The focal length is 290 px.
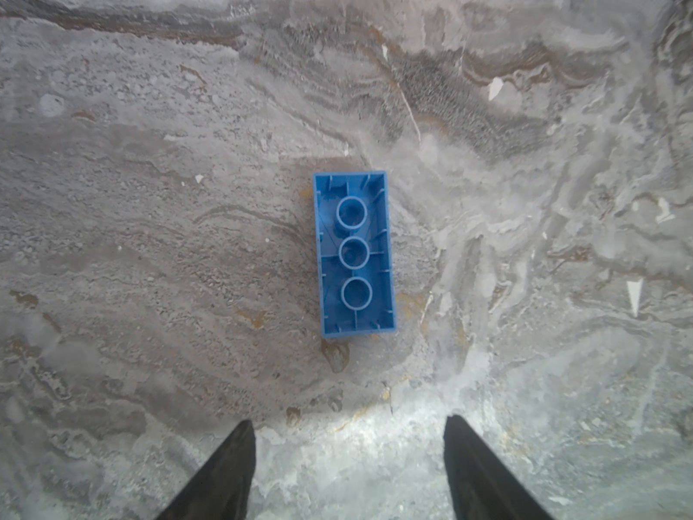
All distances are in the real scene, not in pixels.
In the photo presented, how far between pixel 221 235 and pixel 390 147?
92 mm

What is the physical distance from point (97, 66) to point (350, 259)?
0.142 m

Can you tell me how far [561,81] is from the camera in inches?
6.32

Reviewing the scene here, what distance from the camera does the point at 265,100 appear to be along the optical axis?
0.471 feet

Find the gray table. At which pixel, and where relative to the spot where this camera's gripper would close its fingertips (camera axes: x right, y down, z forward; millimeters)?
(123, 226), offset (-103, -66, 40)

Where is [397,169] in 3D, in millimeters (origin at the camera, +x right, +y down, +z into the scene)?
(26, -43, 148)

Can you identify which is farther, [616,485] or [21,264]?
[616,485]

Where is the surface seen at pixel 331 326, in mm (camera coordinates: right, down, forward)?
(-6, 26, 122)

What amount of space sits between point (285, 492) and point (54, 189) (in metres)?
0.166

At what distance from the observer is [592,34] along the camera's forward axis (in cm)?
16.4

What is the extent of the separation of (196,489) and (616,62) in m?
0.262

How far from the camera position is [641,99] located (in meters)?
0.165

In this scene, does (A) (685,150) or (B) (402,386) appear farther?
(A) (685,150)

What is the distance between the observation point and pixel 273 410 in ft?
0.446

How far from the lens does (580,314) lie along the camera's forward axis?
0.154 metres

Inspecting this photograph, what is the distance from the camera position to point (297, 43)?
14.7 centimetres

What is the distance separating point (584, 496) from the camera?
0.149 m

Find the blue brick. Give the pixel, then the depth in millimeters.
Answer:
(354, 254), 127 millimeters

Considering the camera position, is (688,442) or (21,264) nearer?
(21,264)
